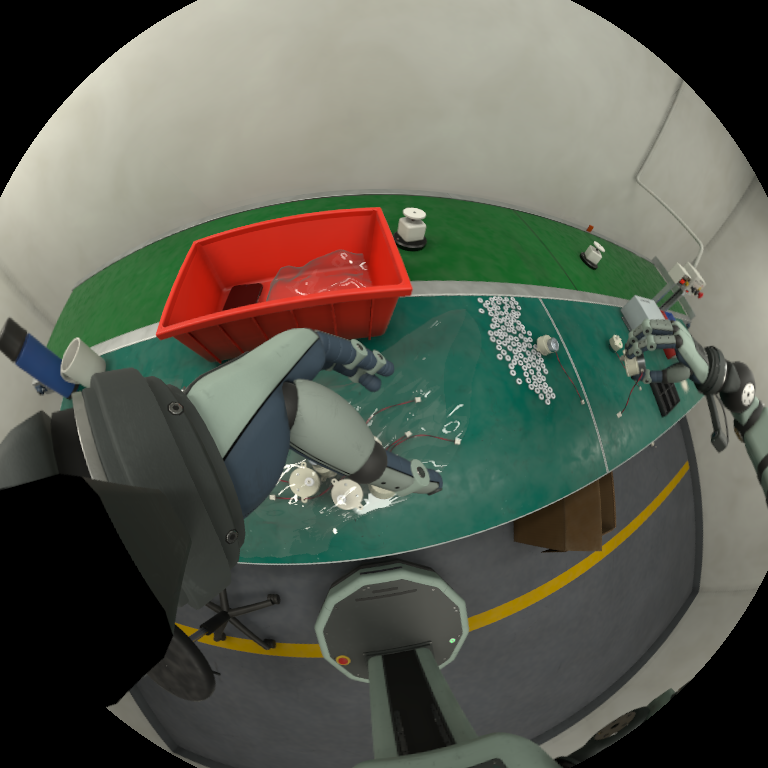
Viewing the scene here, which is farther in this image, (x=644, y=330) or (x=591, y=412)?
(x=591, y=412)

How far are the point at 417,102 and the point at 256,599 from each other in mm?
1855

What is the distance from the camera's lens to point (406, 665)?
426 millimetres

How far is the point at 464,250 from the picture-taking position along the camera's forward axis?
51.5cm

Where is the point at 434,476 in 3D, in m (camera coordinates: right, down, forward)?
(0.025, 0.046, 0.122)

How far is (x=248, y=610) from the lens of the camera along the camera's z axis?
630 mm

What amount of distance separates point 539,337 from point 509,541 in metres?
0.981

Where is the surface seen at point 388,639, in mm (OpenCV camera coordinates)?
(15, 827, 539)

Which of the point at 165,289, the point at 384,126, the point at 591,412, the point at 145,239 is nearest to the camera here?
the point at 591,412

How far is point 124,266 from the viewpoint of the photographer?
1.526 ft

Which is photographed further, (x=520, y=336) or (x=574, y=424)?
(x=520, y=336)

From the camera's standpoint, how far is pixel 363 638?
1.760 feet

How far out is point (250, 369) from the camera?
7.0 cm

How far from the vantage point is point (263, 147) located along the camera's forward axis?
46.4 cm

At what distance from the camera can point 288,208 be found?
1.828 ft

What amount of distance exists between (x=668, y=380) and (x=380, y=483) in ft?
1.208

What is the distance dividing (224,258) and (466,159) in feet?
2.628

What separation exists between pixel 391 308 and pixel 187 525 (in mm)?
317

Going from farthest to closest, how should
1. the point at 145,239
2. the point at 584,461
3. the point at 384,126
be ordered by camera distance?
1. the point at 145,239
2. the point at 384,126
3. the point at 584,461

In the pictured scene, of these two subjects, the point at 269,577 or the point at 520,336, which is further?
the point at 269,577

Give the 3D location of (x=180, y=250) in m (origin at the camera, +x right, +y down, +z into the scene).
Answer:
(-0.557, -0.366, 0.481)

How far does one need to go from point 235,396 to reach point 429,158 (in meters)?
0.920

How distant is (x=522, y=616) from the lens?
73.7cm
